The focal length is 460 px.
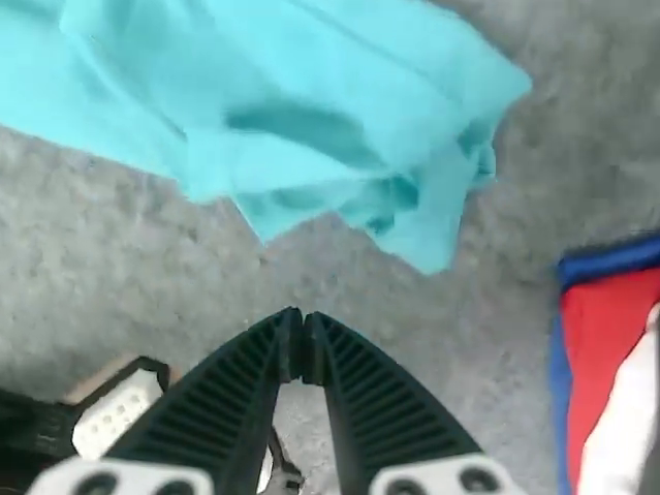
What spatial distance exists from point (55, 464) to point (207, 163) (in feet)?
0.69

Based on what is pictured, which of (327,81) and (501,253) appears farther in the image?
(501,253)

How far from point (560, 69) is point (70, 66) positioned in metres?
0.20

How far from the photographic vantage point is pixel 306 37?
0.605 feet

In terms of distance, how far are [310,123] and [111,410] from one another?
7.05 inches

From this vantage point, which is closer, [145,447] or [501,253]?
[145,447]

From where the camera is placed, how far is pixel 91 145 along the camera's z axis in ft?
0.67

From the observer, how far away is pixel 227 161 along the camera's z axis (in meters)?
0.20

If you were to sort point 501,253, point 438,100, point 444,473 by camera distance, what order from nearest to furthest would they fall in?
point 444,473, point 438,100, point 501,253

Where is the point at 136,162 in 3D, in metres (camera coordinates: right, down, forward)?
(-0.084, -0.037, 0.206)

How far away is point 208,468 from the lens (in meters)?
0.08

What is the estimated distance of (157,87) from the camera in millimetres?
195

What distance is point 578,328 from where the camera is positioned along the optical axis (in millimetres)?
209

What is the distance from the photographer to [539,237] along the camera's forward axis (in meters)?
0.22

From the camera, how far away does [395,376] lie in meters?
0.10

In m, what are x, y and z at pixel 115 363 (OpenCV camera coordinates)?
(-0.115, 0.062, 0.253)

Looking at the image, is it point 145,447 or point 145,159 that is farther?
point 145,159

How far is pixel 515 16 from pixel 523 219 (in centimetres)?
8.5

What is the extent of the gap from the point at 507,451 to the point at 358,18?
0.807 ft

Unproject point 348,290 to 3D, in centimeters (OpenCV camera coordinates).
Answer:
(0.9, 2.2, 23.0)

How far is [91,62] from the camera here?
0.19 metres

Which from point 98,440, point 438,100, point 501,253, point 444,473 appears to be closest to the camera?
point 444,473

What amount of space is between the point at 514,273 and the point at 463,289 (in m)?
0.03
